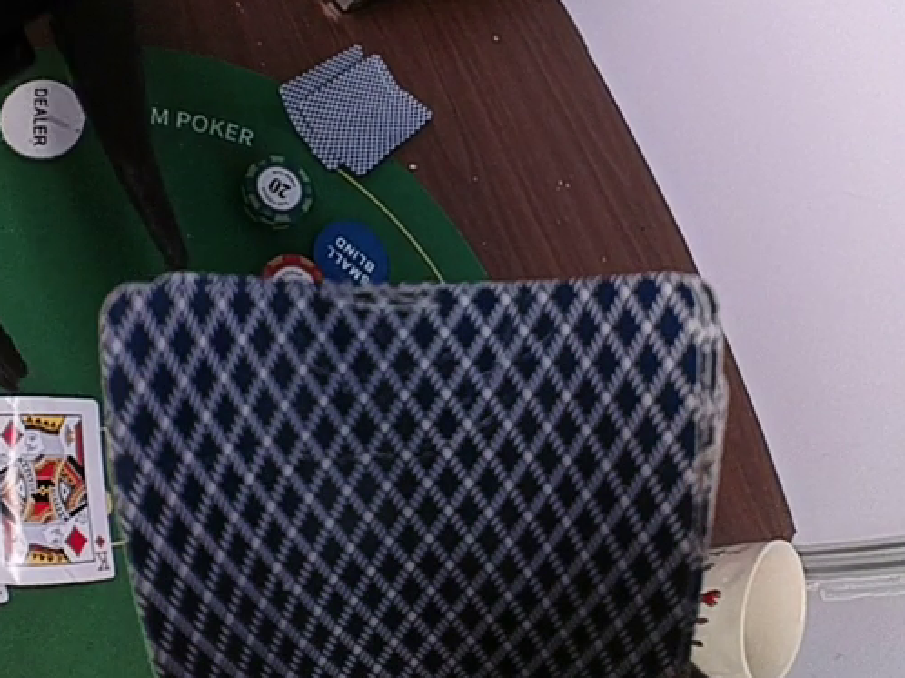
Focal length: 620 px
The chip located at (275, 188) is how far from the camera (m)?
0.331

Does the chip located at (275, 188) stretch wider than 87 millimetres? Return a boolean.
false

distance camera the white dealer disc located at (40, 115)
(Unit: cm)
27.3

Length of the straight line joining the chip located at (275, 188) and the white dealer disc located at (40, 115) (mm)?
138

